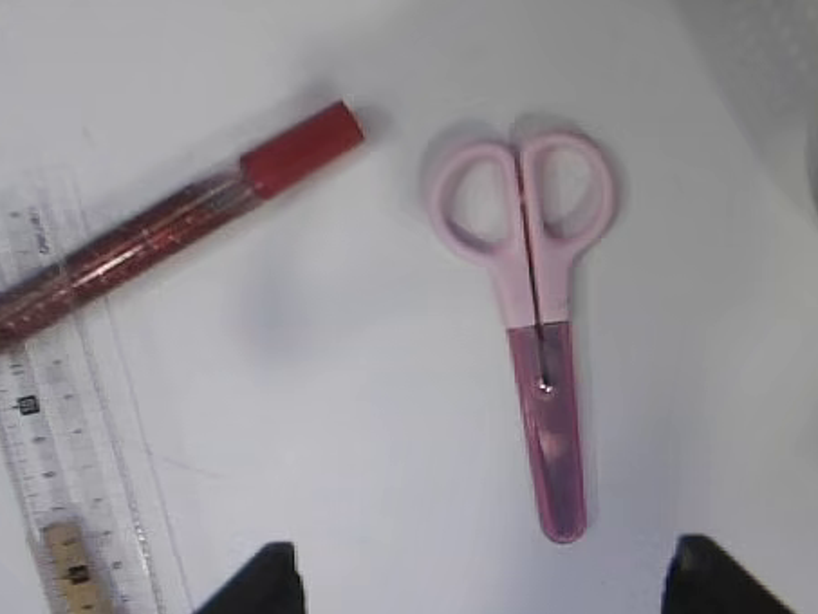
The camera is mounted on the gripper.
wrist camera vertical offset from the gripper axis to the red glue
0.7 cm up
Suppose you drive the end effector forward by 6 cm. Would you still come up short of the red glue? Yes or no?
yes
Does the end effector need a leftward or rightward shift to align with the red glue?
left
